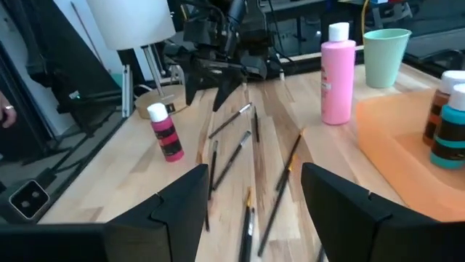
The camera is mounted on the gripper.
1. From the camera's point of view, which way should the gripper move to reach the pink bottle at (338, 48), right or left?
right
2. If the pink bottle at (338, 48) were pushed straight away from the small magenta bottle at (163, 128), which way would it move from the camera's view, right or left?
right
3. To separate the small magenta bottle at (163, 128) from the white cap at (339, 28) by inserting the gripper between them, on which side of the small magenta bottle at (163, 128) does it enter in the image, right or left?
right
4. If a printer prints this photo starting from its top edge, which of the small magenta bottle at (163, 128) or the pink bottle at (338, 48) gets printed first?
the pink bottle
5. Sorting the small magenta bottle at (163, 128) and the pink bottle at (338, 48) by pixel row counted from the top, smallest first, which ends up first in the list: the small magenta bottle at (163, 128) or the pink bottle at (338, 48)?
the pink bottle
